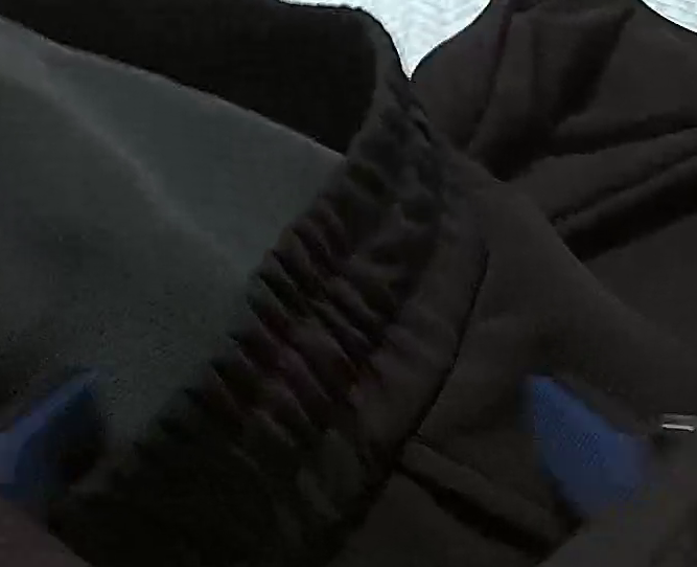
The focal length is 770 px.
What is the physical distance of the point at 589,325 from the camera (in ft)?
0.539

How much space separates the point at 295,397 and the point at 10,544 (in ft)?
0.270

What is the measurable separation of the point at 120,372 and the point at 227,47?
0.107 meters

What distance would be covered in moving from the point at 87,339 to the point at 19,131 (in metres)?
0.049

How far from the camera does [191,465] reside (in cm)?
13.4

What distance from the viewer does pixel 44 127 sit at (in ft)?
0.533

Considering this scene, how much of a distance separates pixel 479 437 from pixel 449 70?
0.197 meters

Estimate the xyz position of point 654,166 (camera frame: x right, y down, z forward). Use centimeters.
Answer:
(12.5, -4.5, 29.7)

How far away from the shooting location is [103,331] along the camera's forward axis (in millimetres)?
153

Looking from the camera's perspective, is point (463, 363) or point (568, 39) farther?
point (568, 39)

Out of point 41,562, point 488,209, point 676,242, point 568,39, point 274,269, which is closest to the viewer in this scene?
point 41,562

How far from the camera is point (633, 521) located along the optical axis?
0.231ft

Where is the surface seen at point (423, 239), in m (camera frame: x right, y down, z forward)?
(0.016, -0.010, 0.169)

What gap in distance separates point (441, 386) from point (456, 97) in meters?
0.172

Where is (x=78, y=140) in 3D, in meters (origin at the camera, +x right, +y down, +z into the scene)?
(-0.060, -0.031, 0.165)

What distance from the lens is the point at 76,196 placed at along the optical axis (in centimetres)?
16.0

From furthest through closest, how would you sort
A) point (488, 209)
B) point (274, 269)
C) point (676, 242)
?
point (676, 242) > point (488, 209) > point (274, 269)

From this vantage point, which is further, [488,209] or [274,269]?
[488,209]

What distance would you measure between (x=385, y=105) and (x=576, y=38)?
0.221 meters

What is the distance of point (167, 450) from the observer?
131 millimetres

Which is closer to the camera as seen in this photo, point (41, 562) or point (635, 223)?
point (41, 562)

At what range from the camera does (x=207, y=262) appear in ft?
0.536

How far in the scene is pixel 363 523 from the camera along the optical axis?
148 millimetres
